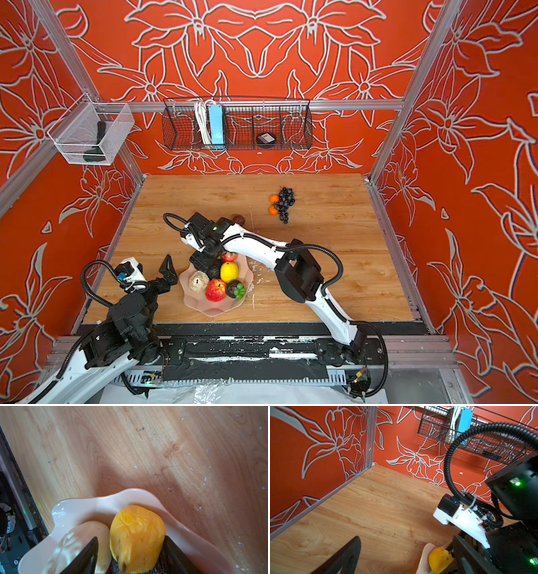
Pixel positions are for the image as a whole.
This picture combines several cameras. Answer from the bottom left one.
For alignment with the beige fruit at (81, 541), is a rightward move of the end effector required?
no
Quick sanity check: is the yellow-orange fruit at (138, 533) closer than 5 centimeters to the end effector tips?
yes
